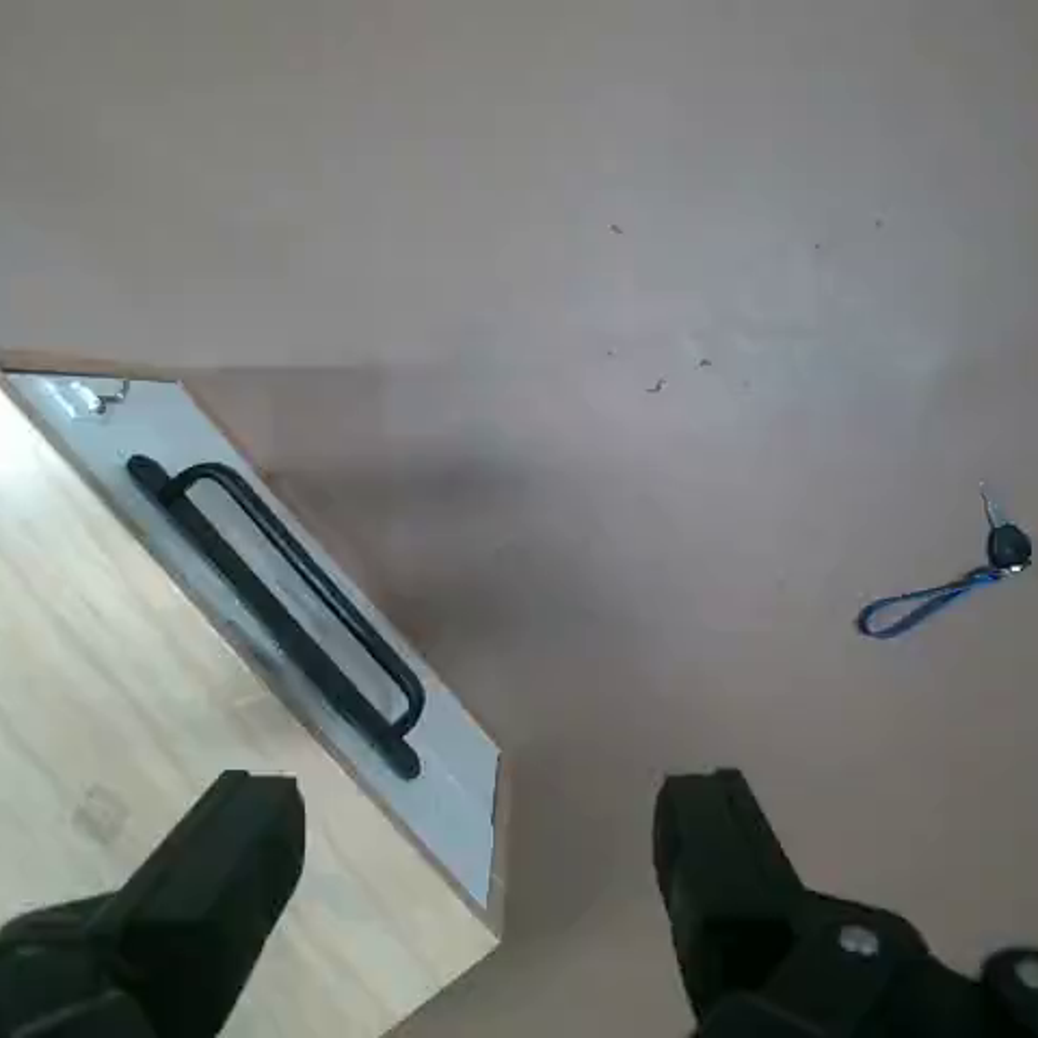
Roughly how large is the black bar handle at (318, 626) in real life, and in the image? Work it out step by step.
True span ≈ 16.7 cm
Opposite edges: (182, 471), (410, 731)
Span in pixels = √((410 - 182)² + (731 - 471)²) = 346 px
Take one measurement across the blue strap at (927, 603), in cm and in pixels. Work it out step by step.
True span ≈ 10.1 cm
Opposite edges: (857, 627), (998, 580)
Span in pixels = √((998 - 857)² + (627 - 580)²) = 149 px
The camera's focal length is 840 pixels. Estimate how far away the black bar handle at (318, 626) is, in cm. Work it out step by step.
Depth = focal length × true span / span in pixels = 840 × 16.7 / 346 = 40.5 cm
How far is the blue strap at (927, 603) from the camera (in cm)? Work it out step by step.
Depth = focal length × true span / span in pixels = 840 × 10.1 / 149 = 56.9 cm
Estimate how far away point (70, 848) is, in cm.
37.0
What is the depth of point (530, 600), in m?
0.57
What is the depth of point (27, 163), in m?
0.53
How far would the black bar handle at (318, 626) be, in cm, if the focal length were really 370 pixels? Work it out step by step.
Depth = focal length × true span / span in pixels = 370 × 16.7 / 346 = 17.9 cm
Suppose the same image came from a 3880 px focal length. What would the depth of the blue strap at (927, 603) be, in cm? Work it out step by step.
Depth = focal length × true span / span in pixels = 3880 × 10.1 / 149 = 263.0 cm
